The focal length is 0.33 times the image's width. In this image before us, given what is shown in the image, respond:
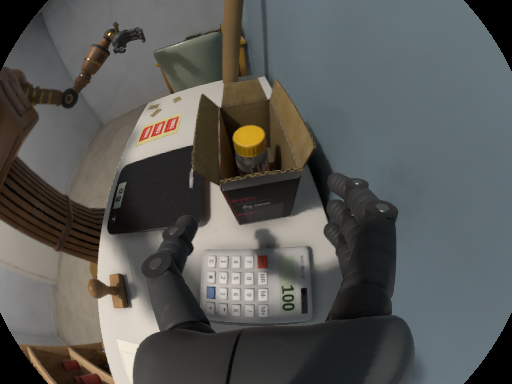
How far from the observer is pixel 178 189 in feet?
0.88

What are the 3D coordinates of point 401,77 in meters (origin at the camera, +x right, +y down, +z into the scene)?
(0.102, -0.080, 0.068)

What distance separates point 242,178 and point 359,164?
4.99 inches

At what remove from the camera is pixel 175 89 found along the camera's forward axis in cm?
85.6

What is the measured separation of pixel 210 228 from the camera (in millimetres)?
250

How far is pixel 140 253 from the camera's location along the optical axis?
23.3cm

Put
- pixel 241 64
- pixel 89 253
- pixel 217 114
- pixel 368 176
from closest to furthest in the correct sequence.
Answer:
pixel 368 176 → pixel 217 114 → pixel 89 253 → pixel 241 64

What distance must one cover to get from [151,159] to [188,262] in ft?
0.75

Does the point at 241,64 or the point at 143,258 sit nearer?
the point at 143,258

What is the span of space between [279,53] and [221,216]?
39.1cm

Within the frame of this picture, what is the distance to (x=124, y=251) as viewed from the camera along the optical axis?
0.772 feet

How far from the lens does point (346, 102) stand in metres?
0.15

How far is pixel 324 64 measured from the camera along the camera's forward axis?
6.38 inches

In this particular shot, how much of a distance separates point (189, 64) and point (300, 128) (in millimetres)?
887

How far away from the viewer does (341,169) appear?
0.20 metres

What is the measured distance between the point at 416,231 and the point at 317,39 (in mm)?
242

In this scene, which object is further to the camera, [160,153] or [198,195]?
[160,153]

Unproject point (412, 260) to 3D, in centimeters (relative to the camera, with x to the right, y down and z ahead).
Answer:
(12.5, 5.5, 8.8)

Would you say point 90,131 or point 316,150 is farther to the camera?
point 90,131

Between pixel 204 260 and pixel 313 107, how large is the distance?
28.1cm

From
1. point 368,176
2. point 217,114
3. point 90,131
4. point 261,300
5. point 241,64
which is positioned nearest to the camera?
point 368,176

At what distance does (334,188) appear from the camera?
111 mm

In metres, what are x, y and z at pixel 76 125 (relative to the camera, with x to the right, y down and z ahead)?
(-2.669, -0.989, 1.369)
